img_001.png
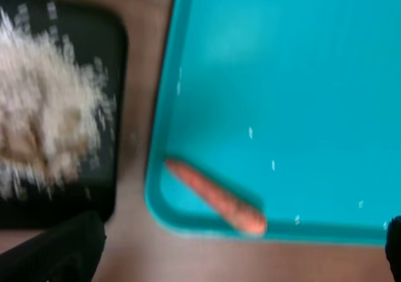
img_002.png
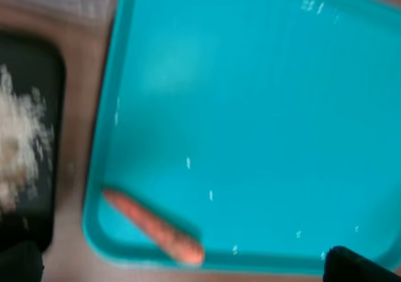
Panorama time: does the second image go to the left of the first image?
no

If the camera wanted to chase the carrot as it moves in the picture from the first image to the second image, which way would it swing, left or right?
left

